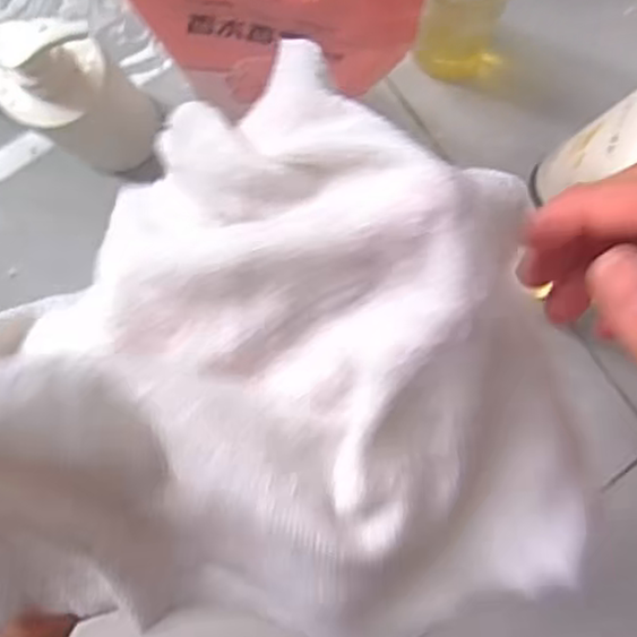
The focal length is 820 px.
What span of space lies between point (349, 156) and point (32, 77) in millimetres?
233

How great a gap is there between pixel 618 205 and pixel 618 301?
0.032 meters

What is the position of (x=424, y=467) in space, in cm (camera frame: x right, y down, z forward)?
(2.8, 3.9, 21.7)

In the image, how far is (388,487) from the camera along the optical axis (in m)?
0.212

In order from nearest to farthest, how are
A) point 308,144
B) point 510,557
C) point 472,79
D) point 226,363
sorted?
point 308,144 < point 226,363 < point 510,557 < point 472,79

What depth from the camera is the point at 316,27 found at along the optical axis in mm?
344

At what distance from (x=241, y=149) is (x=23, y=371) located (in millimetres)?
69

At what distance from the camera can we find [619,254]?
0.202 m

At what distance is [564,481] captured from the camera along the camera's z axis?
243 millimetres

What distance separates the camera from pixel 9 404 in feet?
0.591

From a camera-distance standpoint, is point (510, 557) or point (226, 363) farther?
point (510, 557)

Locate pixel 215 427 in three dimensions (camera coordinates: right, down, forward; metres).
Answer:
(-0.023, 0.025, 0.201)

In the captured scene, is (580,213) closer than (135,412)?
No

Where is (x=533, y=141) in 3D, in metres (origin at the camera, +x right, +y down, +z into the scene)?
(0.135, -0.111, 0.497)

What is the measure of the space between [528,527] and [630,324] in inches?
2.97

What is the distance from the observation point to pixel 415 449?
8.42 inches

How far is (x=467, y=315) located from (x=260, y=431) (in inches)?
2.26

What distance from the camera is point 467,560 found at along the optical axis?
241 mm

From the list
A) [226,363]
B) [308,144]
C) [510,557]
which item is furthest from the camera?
[510,557]

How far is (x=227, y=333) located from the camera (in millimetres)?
210

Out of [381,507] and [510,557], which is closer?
[381,507]

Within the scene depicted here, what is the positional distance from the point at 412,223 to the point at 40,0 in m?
0.418

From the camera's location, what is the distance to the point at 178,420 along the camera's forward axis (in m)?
0.199
